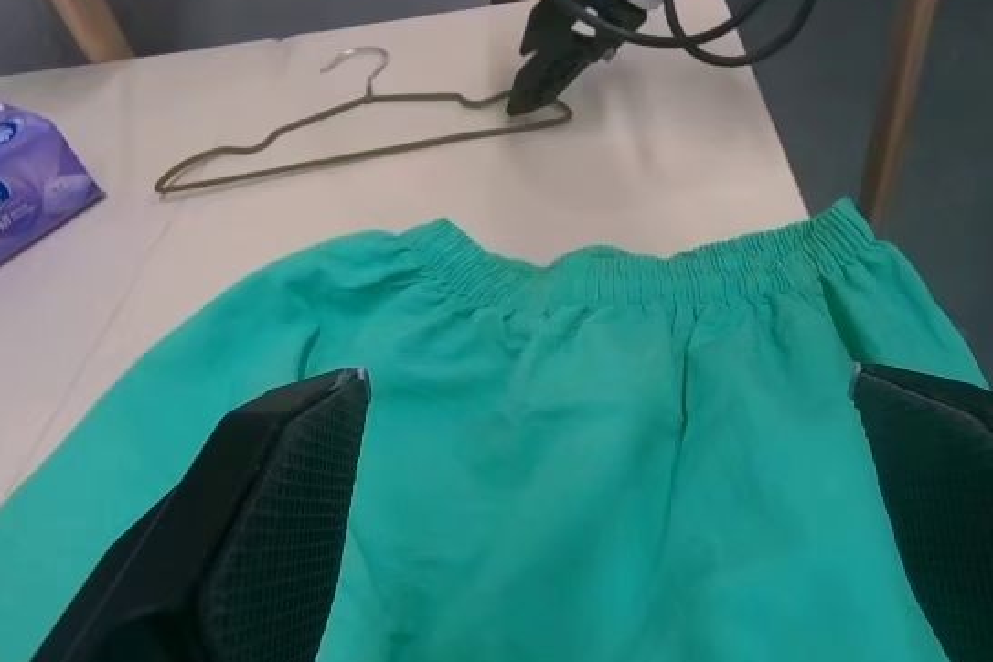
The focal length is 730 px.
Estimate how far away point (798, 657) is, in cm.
19.9
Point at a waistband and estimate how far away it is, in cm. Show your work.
Position in the image: (750, 267)
Edges: (425, 271), (876, 246)
Apparent span = √((876 − 425)² + (271 − 246)²) = 452 px
True span ≈ 20.1 cm
Distance from the camera = focal length × true span ÷ apparent span = 730 × 20.1 ÷ 452 = 32.5 cm
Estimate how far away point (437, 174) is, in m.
0.448
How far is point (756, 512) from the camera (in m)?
0.233
